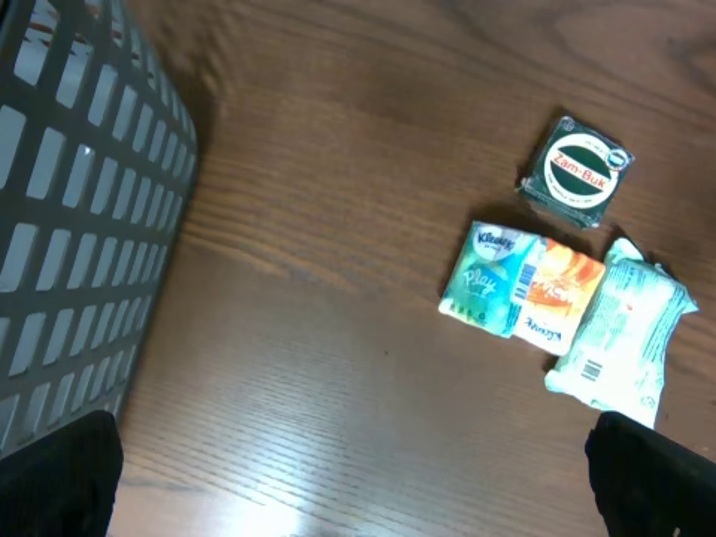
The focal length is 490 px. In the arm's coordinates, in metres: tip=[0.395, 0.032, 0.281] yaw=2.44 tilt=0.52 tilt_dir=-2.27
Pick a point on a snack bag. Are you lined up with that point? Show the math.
Snack bag: pixel (570, 273)
Where the gripper would land: (349, 336)
Gap right in the picture ~ 0.160 m
Gap up in the picture ~ 0.049 m
Picture right, in the arm's axes = (cos(yaw), sin(yaw)) = (cos(2.44), sin(2.44)) = (-0.764, 0.645)
Picture up, in the arm's axes = (-sin(yaw), cos(yaw)) = (-0.645, -0.764)
Move = gap right * picture right + gap up * picture up = 0.160 * (-0.764, 0.645) + 0.049 * (-0.645, -0.764) = (-0.154, 0.066) m
Goal = tip + move = (0.395, 0.032) + (-0.154, 0.066) = (0.241, 0.098) m
Distance to move = sqrt((-0.154)**2 + 0.066**2) = 0.168 m
Lined up (within 0.02 m)? 0.168 >= 0.02, so no
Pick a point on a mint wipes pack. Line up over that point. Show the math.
Mint wipes pack: pixel (500, 255)
Where the gripper would land: (349, 336)
Gap right in the picture ~ 0.106 m
Gap up in the picture ~ 0.061 m
Picture right, in the arm's axes = (cos(yaw), sin(yaw)) = (cos(2.44), sin(2.44)) = (-0.764, 0.645)
Picture up, in the arm's axes = (-sin(yaw), cos(yaw)) = (-0.645, -0.764)
Move = gap right * picture right + gap up * picture up = 0.106 * (-0.764, 0.645) + 0.061 * (-0.645, -0.764) = (-0.120, 0.022) m
Goal = tip + move = (0.395, 0.032) + (-0.120, 0.022) = (0.275, 0.054) m
Distance to move = sqrt((-0.120)**2 + 0.022**2) = 0.122 m
Already lined up (within 0.02 m)? 0.122 >= 0.02, so no
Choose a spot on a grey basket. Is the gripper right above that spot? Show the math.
Grey basket: pixel (33, 191)
Where the gripper would land: (349, 336)
Gap right in the picture ~ -0.121 m
Gap up in the picture ~ 0.068 m
Picture right, in the arm's axes = (cos(yaw), sin(yaw)) = (cos(2.44), sin(2.44)) = (-0.764, 0.645)
Picture up, in the arm's axes = (-sin(yaw), cos(yaw)) = (-0.645, -0.764)
Move = gap right * picture right + gap up * picture up = -0.121 * (-0.764, 0.645) + 0.068 * (-0.645, -0.764) = (0.049, -0.130) m
Goal = tip + move = (0.395, 0.032) + (0.049, -0.130) = (0.444, -0.098) m
Distance to move = sqrt(0.049**2 + (-0.130)**2) = 0.139 m
Lined up (within 0.02 m)? 0.139 >= 0.02, so no
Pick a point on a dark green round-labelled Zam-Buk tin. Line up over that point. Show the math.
Dark green round-labelled Zam-Buk tin: pixel (573, 181)
Where the gripper would land: (349, 336)
Gap right in the picture ~ 0.166 m
Gap up in the picture ~ 0.118 m
Picture right, in the arm's axes = (cos(yaw), sin(yaw)) = (cos(2.44), sin(2.44)) = (-0.764, 0.645)
Picture up, in the arm's axes = (-sin(yaw), cos(yaw)) = (-0.645, -0.764)
Move = gap right * picture right + gap up * picture up = 0.166 * (-0.764, 0.645) + 0.118 * (-0.645, -0.764) = (-0.203, 0.017) m
Goal = tip + move = (0.395, 0.032) + (-0.203, 0.017) = (0.192, 0.049) m
Distance to move = sqrt((-0.203)**2 + 0.017**2) = 0.204 m
Already lined up (within 0.02 m)? 0.204 >= 0.02, so no
